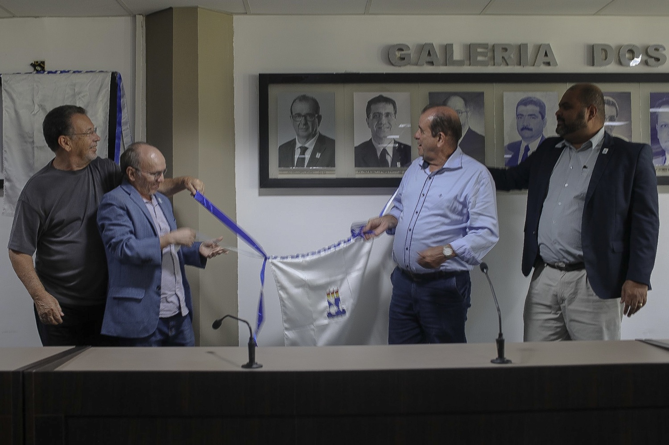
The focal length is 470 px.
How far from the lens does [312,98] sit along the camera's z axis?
3.00 meters

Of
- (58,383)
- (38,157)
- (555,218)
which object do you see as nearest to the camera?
(58,383)

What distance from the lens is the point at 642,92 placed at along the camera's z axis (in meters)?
3.02

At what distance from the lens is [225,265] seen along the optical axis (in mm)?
2971

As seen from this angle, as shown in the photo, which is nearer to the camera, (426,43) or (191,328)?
(191,328)

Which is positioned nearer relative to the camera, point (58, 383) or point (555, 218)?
point (58, 383)

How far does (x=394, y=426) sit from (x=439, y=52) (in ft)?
7.97

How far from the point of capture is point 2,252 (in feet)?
9.99

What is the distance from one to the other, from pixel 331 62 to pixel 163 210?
143 cm

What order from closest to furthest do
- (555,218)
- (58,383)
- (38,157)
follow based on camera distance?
(58,383), (555,218), (38,157)

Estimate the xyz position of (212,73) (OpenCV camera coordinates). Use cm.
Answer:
(-76, -92, 293)

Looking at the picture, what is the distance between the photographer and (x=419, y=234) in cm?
249

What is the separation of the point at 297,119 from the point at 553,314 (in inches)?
72.7

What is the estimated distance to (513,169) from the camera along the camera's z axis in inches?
109

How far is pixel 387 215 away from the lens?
273 centimetres

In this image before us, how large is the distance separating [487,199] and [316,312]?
1107 mm

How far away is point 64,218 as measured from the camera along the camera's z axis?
88.5 inches

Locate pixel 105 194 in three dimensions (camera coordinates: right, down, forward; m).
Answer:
(-1.07, -0.13, 2.21)

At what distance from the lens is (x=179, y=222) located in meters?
2.89

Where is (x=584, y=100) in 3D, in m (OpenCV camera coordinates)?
(1.28, -0.63, 2.43)

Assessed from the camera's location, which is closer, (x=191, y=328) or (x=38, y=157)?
(x=191, y=328)

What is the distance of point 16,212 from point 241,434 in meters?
1.71

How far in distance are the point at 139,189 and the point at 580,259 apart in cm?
218
